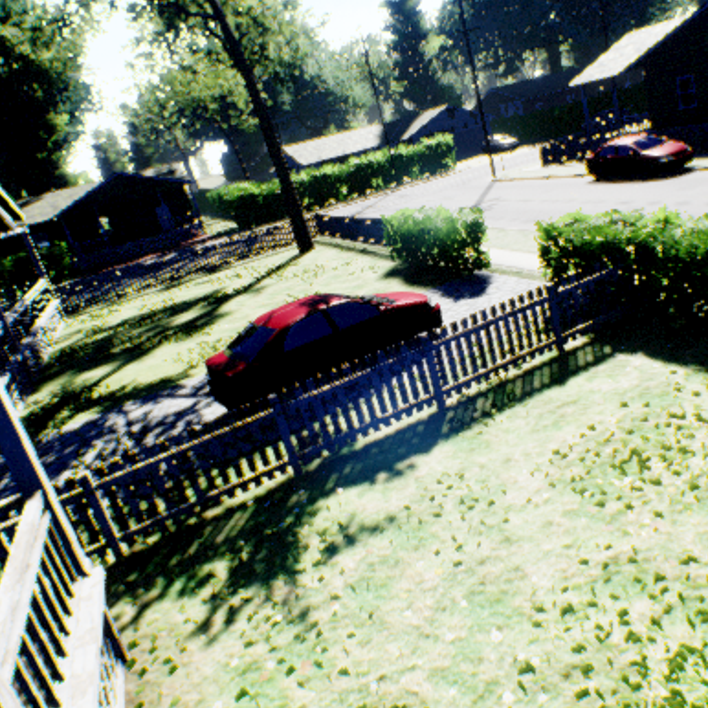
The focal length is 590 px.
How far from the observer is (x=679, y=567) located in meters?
5.36

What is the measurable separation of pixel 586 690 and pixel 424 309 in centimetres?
839

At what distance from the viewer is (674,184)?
20.8 m

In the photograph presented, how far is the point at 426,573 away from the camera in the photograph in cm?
635

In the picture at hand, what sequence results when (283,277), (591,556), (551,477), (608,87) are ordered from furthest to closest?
(608,87) > (283,277) > (551,477) > (591,556)

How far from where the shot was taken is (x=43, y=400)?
16.6m

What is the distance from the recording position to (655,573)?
5300 mm

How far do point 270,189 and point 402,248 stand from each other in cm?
2952

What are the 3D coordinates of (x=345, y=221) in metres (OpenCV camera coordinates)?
(-0.30, -6.24, 26.90)

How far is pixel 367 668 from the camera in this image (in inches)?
214

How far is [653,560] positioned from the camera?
217 inches

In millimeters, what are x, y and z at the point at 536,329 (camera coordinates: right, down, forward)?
(3224, -459, 10019)

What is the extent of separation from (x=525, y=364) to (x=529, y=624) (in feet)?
18.2

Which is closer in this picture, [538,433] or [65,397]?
[538,433]

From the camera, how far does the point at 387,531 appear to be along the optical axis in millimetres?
7179

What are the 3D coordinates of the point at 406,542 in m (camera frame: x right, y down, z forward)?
(0.63, 2.11, 6.90)

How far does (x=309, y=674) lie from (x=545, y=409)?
15.9 ft

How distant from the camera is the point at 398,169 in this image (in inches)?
1947

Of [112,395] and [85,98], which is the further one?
[85,98]

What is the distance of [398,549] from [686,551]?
9.77ft

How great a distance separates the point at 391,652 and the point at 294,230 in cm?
2450

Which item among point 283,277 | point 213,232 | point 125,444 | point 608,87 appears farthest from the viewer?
point 608,87
